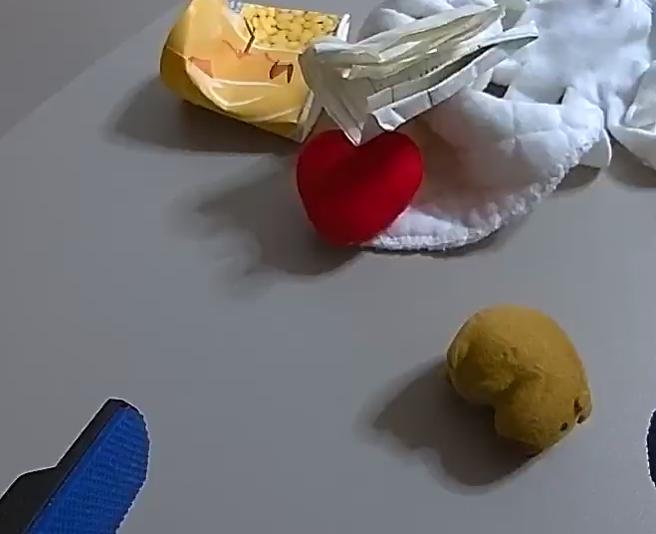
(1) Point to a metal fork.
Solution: no metal fork visible
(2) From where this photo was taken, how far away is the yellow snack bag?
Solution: 294 millimeters
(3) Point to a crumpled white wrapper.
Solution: 409,66
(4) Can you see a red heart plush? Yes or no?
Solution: yes
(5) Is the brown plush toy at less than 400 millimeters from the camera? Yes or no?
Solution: yes
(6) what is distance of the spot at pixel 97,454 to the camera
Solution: 97 millimeters
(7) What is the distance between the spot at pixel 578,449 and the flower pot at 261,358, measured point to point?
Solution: not in this picture
